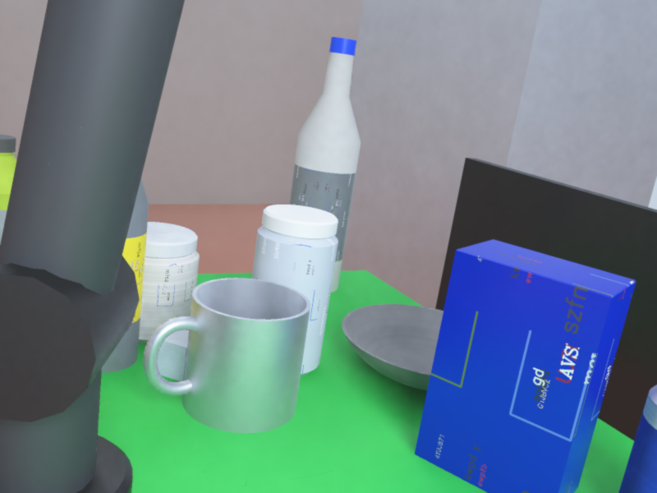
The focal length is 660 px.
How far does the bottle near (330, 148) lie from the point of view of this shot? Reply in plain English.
In camera coordinates, the bottle near (330, 148) has a depth of 75.7 centimeters.

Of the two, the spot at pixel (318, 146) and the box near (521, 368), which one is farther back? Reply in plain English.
As for the spot at pixel (318, 146) and the box near (521, 368), the farther away is the spot at pixel (318, 146).

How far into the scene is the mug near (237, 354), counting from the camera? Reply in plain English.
The distance from the camera to the mug near (237, 354) is 46.7 centimeters.

